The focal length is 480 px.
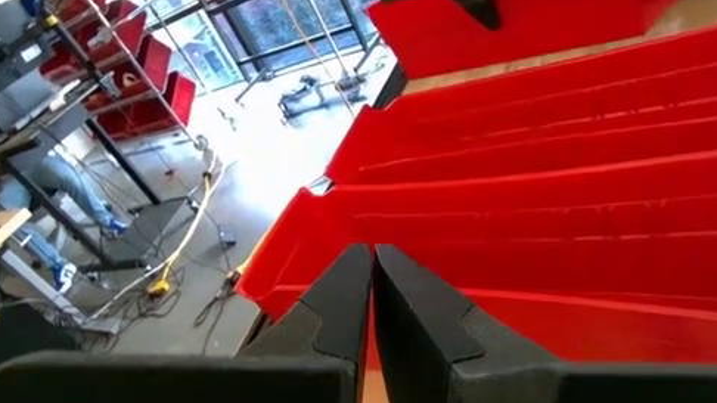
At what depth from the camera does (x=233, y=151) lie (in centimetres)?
360.2

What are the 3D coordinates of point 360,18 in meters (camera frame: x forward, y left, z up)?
(3.414, -0.012, 1.325)

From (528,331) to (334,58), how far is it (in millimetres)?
3575

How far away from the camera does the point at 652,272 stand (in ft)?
0.958

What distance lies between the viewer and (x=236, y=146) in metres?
3.637

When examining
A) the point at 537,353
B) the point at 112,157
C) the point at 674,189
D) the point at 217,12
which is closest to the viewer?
the point at 537,353

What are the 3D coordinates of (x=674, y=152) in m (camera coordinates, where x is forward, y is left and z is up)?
(0.276, -0.176, 0.027)

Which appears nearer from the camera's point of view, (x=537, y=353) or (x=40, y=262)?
(x=537, y=353)

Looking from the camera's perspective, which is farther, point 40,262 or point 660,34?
point 40,262

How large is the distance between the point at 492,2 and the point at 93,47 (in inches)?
138.89

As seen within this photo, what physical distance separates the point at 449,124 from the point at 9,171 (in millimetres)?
2704

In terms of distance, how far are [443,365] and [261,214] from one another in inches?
107.95

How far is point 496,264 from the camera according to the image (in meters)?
0.337

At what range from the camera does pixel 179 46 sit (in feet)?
12.104

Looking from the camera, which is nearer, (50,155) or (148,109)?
(50,155)

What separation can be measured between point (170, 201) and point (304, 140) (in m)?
1.000

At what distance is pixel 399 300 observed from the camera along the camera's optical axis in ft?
0.263

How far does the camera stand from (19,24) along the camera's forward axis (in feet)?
6.896

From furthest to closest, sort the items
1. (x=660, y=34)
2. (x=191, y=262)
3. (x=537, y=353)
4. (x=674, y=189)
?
(x=191, y=262), (x=660, y=34), (x=674, y=189), (x=537, y=353)

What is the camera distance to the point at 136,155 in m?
3.689

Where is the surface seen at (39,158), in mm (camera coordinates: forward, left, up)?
(2270, 1600, 213)

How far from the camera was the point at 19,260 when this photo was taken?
2342mm
